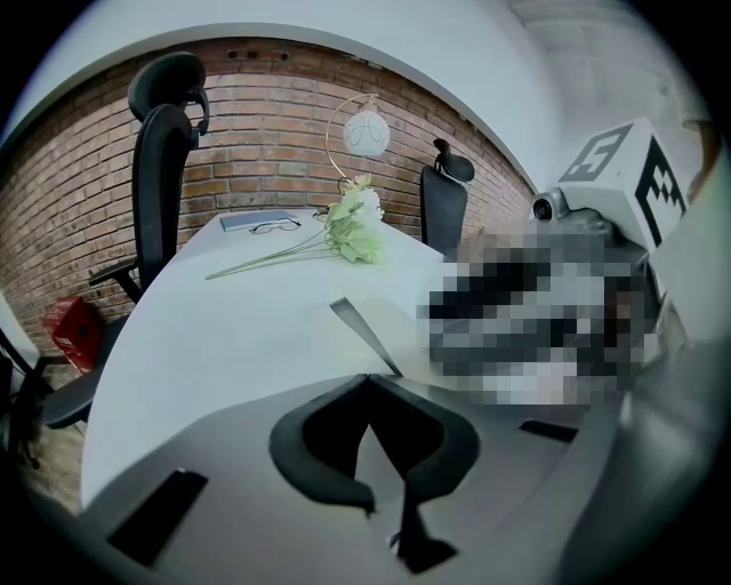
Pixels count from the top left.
<question>Next, the distance between the case near (362, 333) and the surface at (328, 270).
[A] 29 mm
[B] 63 mm
[C] 133 mm</question>
<answer>[C]</answer>
<question>Checking: how far is the case near (362, 333) from my camera right now?
[A] 116 mm
[B] 174 mm</question>
<answer>[B]</answer>
<question>delta depth the surface at (443, 219) vs the surface at (305, 191)?
[A] 94 mm
[B] 152 mm</question>
<answer>[B]</answer>
